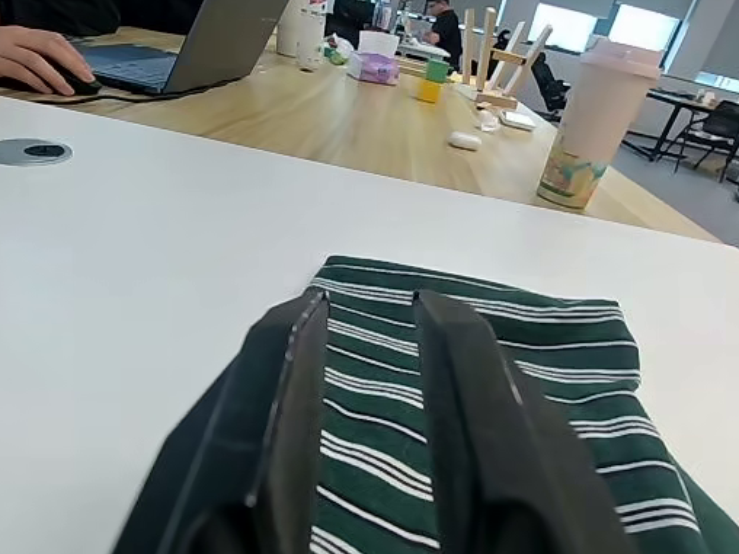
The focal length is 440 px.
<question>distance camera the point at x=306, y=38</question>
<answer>About 108.5 cm</answer>
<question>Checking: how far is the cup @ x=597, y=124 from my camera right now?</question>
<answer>About 48.6 cm</answer>
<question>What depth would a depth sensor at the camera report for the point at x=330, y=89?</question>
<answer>About 92.9 cm</answer>
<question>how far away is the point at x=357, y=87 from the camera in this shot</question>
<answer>About 102.8 cm</answer>
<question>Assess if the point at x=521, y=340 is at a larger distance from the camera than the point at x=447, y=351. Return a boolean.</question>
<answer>True</answer>
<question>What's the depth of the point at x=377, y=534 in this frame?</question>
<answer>About 14.1 cm</answer>
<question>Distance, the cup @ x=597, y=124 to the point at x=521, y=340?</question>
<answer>About 34.4 cm</answer>
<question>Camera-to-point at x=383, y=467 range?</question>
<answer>About 16.3 cm</answer>
